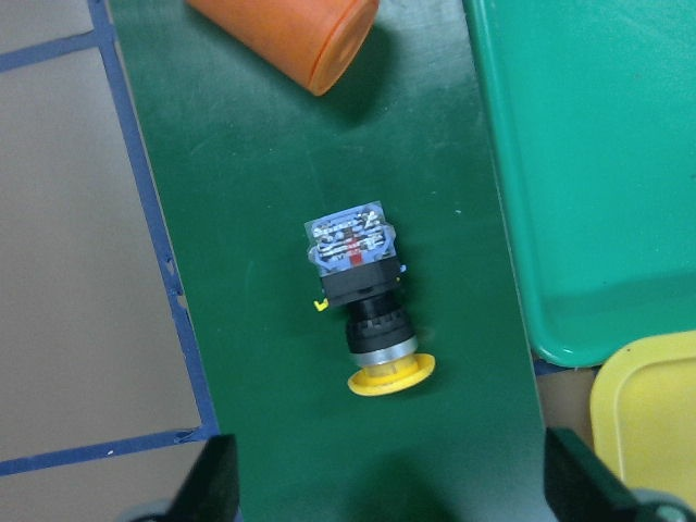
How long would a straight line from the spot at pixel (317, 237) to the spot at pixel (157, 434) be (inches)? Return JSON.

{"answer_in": 7.5}

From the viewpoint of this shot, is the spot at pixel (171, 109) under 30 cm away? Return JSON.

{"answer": true}

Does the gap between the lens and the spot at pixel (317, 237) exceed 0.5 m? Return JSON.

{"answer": false}

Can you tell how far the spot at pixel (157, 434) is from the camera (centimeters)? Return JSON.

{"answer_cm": 31.5}

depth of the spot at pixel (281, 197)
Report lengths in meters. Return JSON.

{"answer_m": 0.223}

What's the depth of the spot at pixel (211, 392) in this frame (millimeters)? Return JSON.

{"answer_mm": 233}

